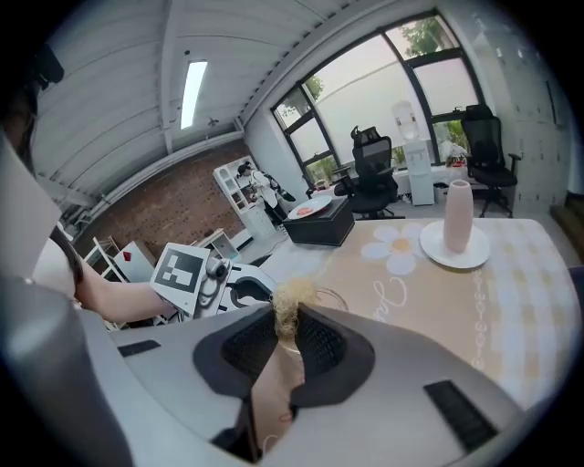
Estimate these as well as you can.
<question>Depth estimate for the spot at pixel <294, 183>, please. Answer in centimeters.</question>
<answer>308 centimeters</answer>
<question>At what distance from the camera does the spot at pixel <184, 203> appear? Answer in centimeters.</question>
<answer>244 centimeters</answer>
<question>At what distance from the camera does the spot at pixel <275, 245> appear? Answer in centimeters.</question>
<answer>264 centimeters</answer>
<question>For the spot at pixel <235, 139> and the spot at pixel <327, 117>, how much farther from the camera is the first? Answer in centimeters.</question>
<answer>88 centimeters</answer>
<question>Is the spot at pixel <371, 191> set back farther from the camera than the spot at pixel <217, 233>? Answer yes or no.</question>
<answer>no</answer>
<question>what is distance between the spot at pixel <217, 233> and the spot at pixel <371, 191>
Answer in centimeters.</question>
<answer>270 centimeters</answer>
